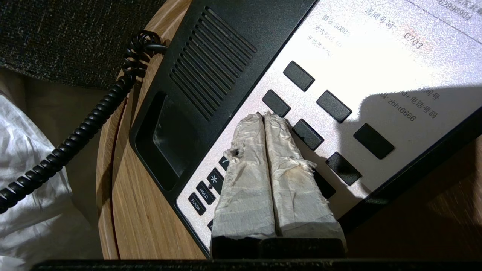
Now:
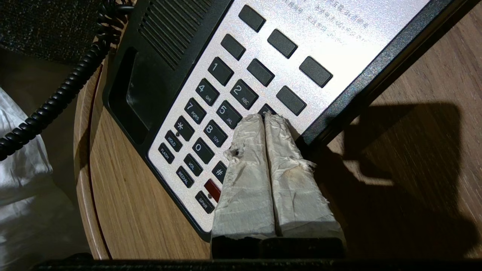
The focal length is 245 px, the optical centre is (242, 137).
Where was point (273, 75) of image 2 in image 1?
[322, 139]
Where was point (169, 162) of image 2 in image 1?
[200, 213]
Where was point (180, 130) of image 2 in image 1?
[214, 183]
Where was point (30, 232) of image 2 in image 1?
[49, 254]
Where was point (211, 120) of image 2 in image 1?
hidden
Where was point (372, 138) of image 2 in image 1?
[428, 200]
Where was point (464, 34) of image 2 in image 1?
out of view
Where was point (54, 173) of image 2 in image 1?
[74, 197]
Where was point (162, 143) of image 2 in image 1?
[193, 194]
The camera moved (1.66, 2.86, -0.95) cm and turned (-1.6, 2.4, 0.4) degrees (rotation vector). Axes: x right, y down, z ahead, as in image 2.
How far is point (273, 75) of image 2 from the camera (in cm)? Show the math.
Match in image 1: (322, 139)
Lens distortion: small
Corrected for the turn = (322, 139) rotated by (1.6, -2.4, -0.4) degrees = (311, 132)
Shift in y = 132 − 75 = 57 px
Pixels from centre = 132 − 137 = -5 px
Depth = (focal length × move down − pixels from centre × move ahead) ÷ shift = (245 × 2.86 − (-5) × (-0.95)) ÷ 57 = (700.7 − 4.75) ÷ 57 = 695.95 ÷ 57 = 12.2 cm
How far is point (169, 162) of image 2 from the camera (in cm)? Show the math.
Match in image 1: (200, 213)
Lens distortion: small
Corrected for the turn = (200, 213) rotated by (1.6, -2.4, -0.4) degrees = (190, 206)
Shift in y = 206 − 162 = 44 px
Pixels from centre = 206 − 137 = 69 px
Depth = (focal length × move down − pixels from centre × move ahead) ÷ shift = (245 × 2.86 − 69 × (-0.95)) ÷ 44 = (700.7 − (-65.55)) ÷ 44 = 766.25 ÷ 44 = 17.4 cm
